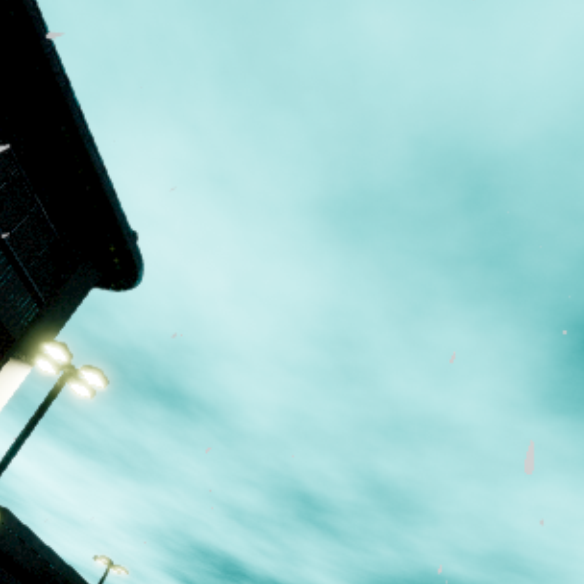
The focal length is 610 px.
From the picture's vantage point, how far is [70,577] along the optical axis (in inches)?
2001

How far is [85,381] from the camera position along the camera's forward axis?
17.8m

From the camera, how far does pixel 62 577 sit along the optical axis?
49.9 m

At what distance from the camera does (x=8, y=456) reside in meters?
15.4

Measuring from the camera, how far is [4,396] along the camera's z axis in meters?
16.0

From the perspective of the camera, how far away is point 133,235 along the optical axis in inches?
742

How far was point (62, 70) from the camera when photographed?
49.6 feet

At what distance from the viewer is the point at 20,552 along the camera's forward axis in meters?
44.7

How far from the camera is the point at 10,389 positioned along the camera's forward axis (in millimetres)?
16184
